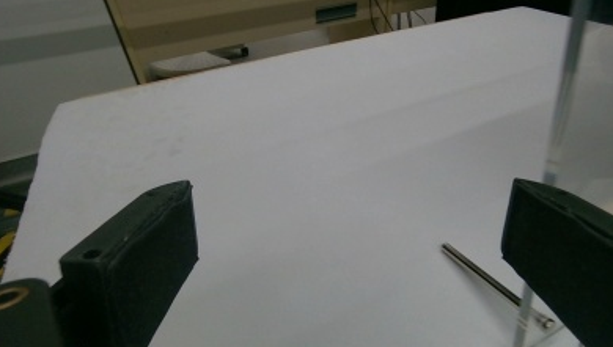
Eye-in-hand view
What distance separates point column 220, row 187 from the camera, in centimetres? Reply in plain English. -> The z-distance from the camera to point column 220, row 187 is 28.3 cm.
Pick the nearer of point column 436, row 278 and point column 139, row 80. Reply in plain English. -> Of point column 436, row 278 and point column 139, row 80, the shallower in depth is point column 436, row 278.
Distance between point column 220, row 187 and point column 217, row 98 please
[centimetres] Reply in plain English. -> Point column 220, row 187 and point column 217, row 98 sit about 17.0 cm from each other.
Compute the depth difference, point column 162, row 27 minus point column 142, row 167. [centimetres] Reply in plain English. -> In this image, point column 162, row 27 is behind point column 142, row 167 by roughly 96.8 cm.
